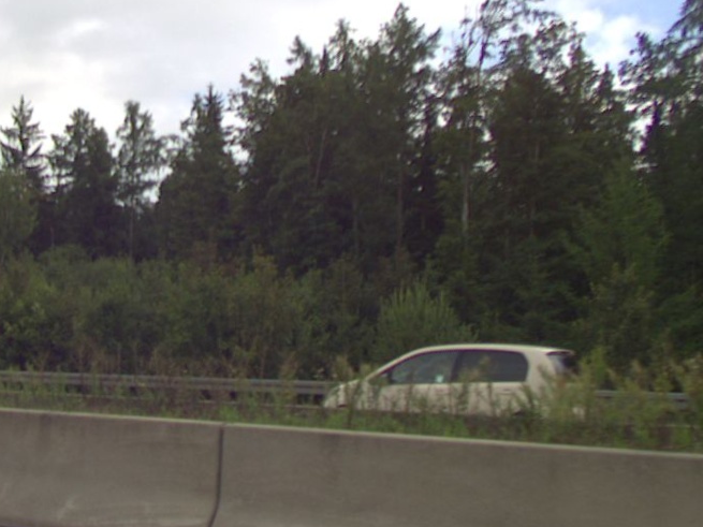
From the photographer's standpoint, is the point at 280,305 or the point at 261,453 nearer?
the point at 261,453

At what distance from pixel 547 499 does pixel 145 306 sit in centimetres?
4716

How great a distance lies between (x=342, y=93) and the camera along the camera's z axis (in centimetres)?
7577

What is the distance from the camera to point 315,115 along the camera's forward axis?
243 ft

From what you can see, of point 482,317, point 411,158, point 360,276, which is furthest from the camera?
point 411,158

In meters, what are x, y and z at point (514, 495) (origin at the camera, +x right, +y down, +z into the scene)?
(0.80, 1.16, 5.85)

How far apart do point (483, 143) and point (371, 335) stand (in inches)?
972

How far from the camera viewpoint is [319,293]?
2419 inches

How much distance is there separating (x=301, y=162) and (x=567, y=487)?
228 feet

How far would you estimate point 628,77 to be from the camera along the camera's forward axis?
235 feet

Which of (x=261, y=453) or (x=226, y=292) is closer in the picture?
(x=261, y=453)

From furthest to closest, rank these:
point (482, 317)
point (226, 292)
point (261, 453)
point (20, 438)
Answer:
1. point (482, 317)
2. point (226, 292)
3. point (20, 438)
4. point (261, 453)

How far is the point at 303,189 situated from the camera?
253ft

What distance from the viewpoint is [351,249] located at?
2952 inches

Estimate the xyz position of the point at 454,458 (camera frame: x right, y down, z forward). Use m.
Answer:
(0.52, 1.02, 6.02)

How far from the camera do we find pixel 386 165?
76329 mm

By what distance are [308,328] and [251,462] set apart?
1638 inches

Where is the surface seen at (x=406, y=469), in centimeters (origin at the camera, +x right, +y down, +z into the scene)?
(28, 112, 618)

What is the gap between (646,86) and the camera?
72816 mm

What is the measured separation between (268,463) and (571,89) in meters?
69.4

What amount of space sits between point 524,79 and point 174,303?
33.3 m

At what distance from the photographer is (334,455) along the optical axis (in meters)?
6.30

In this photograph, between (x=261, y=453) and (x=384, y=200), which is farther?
(x=384, y=200)
